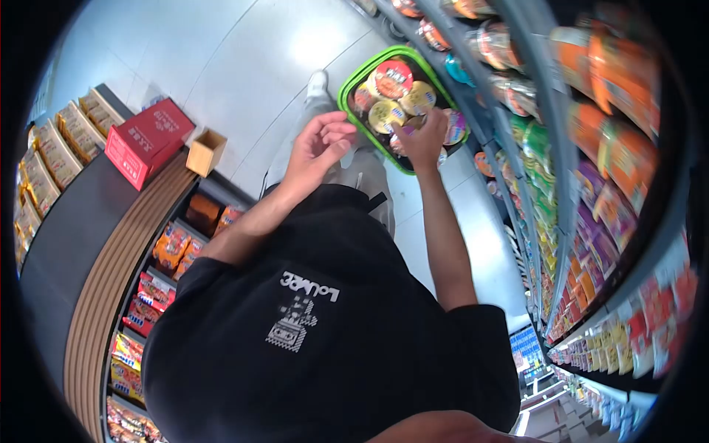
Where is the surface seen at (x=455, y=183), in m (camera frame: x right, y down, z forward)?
(0.758, -0.276, 1.686)

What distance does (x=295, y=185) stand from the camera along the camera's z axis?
0.309 meters

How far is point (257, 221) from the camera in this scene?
0.322 metres

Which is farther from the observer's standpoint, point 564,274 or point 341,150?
point 564,274

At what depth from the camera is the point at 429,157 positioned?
460 millimetres

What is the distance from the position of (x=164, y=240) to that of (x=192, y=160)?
52.4 centimetres

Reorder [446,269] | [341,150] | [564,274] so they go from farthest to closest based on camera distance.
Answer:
[564,274], [446,269], [341,150]

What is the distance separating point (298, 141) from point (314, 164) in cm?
5.1

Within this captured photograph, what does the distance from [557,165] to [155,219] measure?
64.10 inches

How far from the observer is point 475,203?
1.789 m

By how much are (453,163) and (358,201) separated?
4.249 ft

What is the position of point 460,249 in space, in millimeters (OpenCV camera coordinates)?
(206, 65, 431)

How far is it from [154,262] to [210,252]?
110.2cm

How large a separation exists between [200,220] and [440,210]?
1.596m

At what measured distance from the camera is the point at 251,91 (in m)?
1.086

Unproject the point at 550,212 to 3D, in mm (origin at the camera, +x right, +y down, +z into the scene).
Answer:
(623, -16, 544)

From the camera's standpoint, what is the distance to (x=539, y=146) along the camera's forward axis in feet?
1.424

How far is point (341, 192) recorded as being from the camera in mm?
500

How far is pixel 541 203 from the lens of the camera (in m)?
0.589

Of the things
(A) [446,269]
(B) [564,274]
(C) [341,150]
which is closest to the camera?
(C) [341,150]

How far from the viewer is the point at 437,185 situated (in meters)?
0.463

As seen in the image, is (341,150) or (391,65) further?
(391,65)
